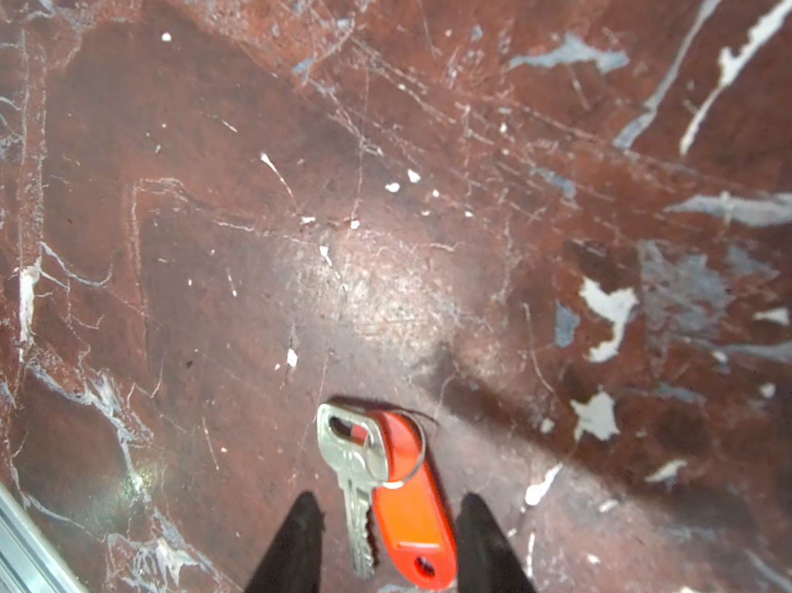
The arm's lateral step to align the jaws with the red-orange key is one centimetre right.
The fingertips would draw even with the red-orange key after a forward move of two centimetres.
